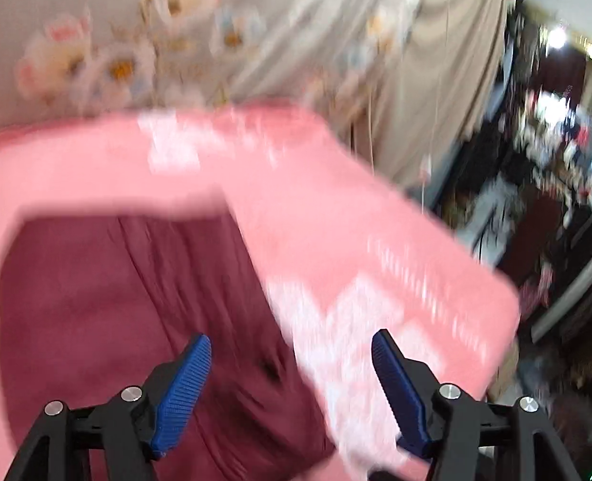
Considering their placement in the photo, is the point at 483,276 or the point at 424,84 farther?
the point at 424,84

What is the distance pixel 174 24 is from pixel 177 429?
753 millimetres

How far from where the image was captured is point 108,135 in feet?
1.767

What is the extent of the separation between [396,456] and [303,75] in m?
0.961

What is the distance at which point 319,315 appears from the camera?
0.375 m

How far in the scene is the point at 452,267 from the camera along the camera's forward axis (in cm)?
57.3

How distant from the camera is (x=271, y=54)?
0.724 metres

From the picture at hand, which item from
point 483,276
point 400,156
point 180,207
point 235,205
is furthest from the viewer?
point 400,156

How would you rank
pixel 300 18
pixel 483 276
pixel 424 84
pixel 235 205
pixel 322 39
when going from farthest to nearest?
pixel 424 84
pixel 322 39
pixel 300 18
pixel 483 276
pixel 235 205

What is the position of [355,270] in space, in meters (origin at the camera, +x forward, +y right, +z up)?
(0.468, 0.097, -0.049)

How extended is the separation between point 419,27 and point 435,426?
1090 mm

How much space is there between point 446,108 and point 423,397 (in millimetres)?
1187

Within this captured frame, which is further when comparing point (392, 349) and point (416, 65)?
point (416, 65)

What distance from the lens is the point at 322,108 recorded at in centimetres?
93.8

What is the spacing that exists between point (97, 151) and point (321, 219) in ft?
1.608

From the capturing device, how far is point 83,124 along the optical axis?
1.755ft

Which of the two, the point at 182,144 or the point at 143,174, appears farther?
the point at 182,144

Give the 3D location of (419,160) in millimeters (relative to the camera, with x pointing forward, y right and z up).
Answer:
(1106, 508, 335)

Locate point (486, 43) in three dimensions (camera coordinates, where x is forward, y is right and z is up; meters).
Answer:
(0.780, 0.758, 0.798)

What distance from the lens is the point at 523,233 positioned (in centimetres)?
79.6

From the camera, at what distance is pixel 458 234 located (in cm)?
267.0

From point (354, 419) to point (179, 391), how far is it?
0.264 metres

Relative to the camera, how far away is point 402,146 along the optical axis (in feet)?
3.442
